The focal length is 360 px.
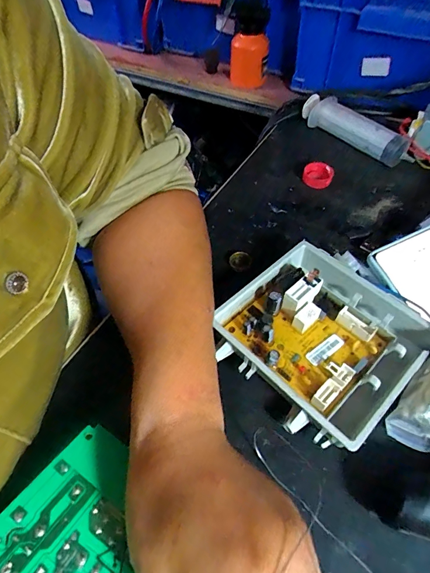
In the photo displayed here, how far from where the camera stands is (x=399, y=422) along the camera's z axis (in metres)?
0.216

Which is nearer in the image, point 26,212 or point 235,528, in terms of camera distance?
point 235,528

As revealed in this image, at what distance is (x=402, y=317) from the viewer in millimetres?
260

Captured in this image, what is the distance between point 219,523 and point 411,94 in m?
0.494

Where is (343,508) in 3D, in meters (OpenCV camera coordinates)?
(0.075, 0.130, 0.209)

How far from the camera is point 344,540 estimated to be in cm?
19.8

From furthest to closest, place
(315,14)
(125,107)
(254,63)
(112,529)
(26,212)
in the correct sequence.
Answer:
(254,63) > (315,14) > (125,107) > (112,529) > (26,212)

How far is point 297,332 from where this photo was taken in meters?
0.262

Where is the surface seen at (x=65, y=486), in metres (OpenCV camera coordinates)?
(-0.078, 0.104, 0.185)

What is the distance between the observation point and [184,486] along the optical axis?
5.85 inches

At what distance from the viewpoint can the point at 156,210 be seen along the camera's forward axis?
0.845 ft

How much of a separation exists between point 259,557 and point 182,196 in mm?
222

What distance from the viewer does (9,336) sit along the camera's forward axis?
158mm

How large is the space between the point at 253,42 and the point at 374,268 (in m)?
0.445

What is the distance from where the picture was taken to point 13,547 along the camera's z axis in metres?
0.162

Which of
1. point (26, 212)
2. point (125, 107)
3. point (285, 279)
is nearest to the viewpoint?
point (26, 212)

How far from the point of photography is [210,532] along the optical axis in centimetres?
13.3

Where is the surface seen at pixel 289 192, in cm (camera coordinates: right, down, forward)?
(7.7, -9.8, 37.0)

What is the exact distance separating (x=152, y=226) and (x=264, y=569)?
19.9cm

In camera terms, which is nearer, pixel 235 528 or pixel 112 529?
pixel 235 528

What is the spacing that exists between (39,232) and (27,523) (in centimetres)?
13.8

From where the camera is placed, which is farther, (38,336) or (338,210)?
(338,210)

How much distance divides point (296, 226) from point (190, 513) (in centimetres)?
26.6
